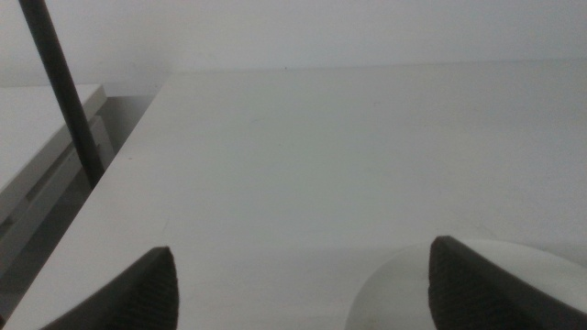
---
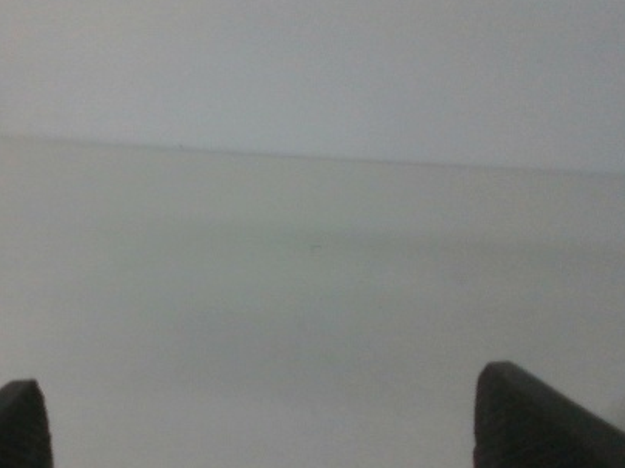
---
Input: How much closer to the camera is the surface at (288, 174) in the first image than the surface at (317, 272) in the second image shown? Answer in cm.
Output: 14.5 cm
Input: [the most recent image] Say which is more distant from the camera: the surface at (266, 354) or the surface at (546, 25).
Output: the surface at (546, 25)
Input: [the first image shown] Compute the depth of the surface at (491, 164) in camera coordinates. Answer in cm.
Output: 38.7 cm
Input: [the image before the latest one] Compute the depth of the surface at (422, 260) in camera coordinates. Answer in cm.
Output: 27.9 cm
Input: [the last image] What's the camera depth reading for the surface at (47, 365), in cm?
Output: 43.6 cm
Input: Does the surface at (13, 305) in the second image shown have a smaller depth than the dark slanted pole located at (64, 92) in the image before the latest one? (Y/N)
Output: N
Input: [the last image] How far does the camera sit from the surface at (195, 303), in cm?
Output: 49.5 cm
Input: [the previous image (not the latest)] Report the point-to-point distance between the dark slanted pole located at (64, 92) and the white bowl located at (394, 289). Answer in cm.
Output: 34.2 cm
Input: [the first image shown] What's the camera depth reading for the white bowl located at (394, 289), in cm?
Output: 26.7 cm
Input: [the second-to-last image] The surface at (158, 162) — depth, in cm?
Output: 42.3 cm
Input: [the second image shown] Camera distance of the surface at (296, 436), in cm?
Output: 42.4 cm
